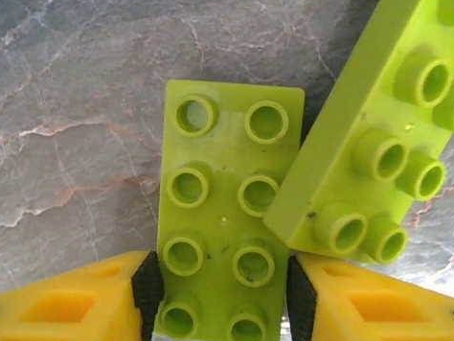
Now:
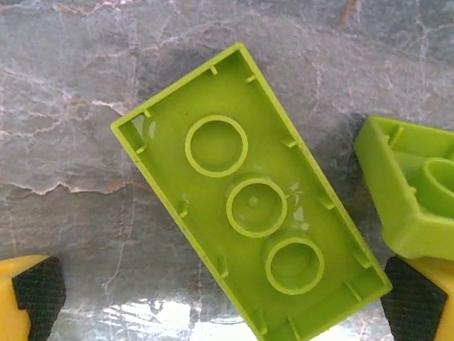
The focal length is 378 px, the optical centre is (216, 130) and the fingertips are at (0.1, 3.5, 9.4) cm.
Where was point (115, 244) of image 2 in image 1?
[87, 246]
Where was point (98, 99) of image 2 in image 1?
[22, 130]
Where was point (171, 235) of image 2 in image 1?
[129, 221]
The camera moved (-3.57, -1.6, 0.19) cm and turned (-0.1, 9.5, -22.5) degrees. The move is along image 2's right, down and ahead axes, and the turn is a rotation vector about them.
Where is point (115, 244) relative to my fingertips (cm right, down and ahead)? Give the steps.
In image 1: (87, 246)
Lens distortion: small
Without the rotation = (87, 246) rotated by (0.1, -9.5, 22.5) degrees = (-25, 179)
Shift in x = -25 - 115 = -140 px
Pixels from centre = -25 - 216 = -241 px
Depth = (focal length * move right - pixels from centre * move ahead) / shift = (378 * (-3.57) - (-241) * 0.19) / (-140) = (-1349.46 - (-45.79)) / (-140) = -1303.67 / (-140) = 9.3 cm
Right of the camera = (x - centre x) * depth / focal length = (115 - 216) * 9.3 / 378 = -2.5 cm
Down from the camera = (y - centre y) * depth / focal length = (244 - 130) * 9.3 / 378 = 2.8 cm
From the fingertips = (right, down, depth) - fingertips = (-2.5, 2.8, 9.3) - (0.1, 3.5, 9.4) = (-2.6, -0.7, -0.1) cm
Is that point where the fingertips would close? maybe
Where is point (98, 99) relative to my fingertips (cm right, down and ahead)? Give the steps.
In image 1: (22, 130)
Lens distortion: small
Without the rotation = (22, 130) rotated by (0.1, -9.5, 22.5) degrees = (-47, 34)
Shift in x = -47 - 98 = -145 px
Pixels from centre = -47 - 216 = -263 px
Depth = (focal length * move right - pixels from centre * move ahead) / shift = (378 * (-3.57) - (-263) * 0.19) / (-145) = (-1349.46 - (-49.97)) / (-145) = -1299.49 / (-145) = 9.0 cm
Right of the camera = (x - centre x) * depth / focal length = (98 - 216) * 9.0 / 378 = -2.8 cm
Down from the camera = (y - centre y) * depth / focal length = (99 - 130) * 9.0 / 378 = -0.7 cm
From the fingertips = (right, down, depth) - fingertips = (-2.8, -0.7, 9.0) - (0.1, 3.5, 9.4) = (-2.9, -4.2, -0.4) cm
Is that point where the fingertips would close? no
